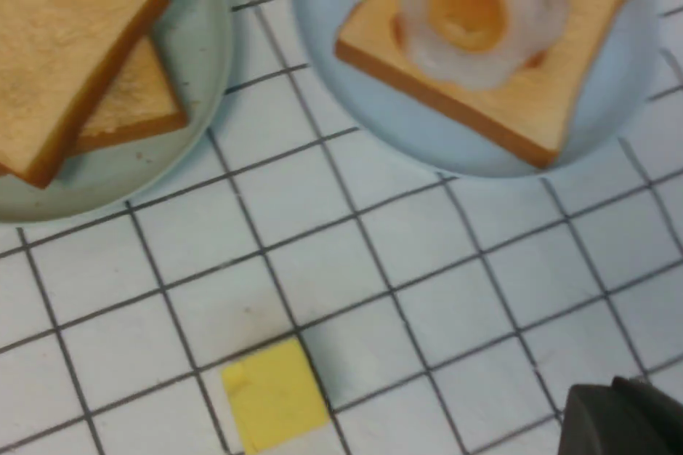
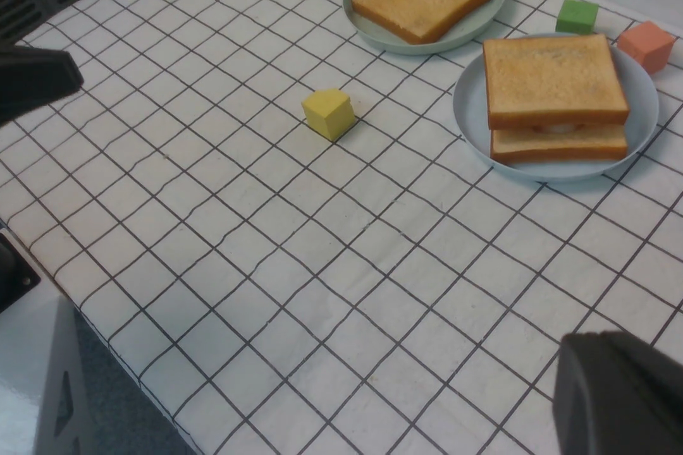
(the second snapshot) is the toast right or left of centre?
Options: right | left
right
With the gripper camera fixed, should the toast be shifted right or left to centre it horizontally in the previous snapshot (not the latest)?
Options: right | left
left
